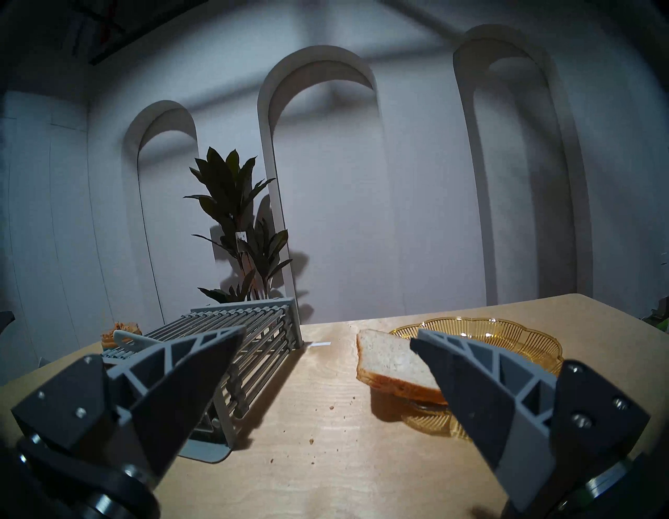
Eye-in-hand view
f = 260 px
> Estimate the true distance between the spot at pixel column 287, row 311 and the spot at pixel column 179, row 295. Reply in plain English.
About 2.05 m.
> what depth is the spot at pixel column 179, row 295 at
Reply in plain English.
That's 2.07 m.
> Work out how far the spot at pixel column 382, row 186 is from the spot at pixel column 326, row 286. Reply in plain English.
Estimated: 0.81 m.
